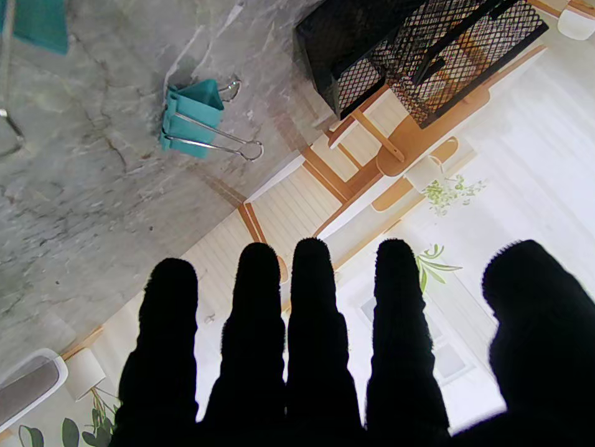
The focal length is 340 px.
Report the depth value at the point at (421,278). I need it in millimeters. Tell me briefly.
Approximately 470 mm.
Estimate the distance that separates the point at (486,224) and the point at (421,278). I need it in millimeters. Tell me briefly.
Somewhere around 114 mm.
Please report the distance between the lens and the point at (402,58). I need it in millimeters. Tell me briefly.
It's roughly 239 mm from the lens.
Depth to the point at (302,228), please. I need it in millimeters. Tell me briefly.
Maybe 543 mm.
